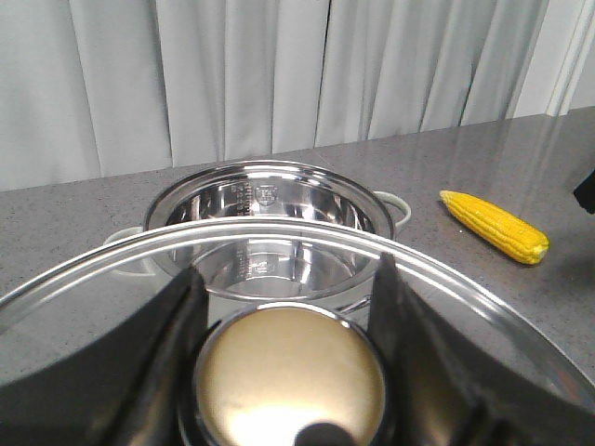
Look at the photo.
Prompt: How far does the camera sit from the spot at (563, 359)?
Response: about 6.2 in

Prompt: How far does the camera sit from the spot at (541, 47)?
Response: about 40.6 in

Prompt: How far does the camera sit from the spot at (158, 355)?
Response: about 3.3 in

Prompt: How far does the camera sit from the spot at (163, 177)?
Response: about 30.2 in

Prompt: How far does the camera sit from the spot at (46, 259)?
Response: about 22.4 in

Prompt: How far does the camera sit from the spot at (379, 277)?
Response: about 4.8 in

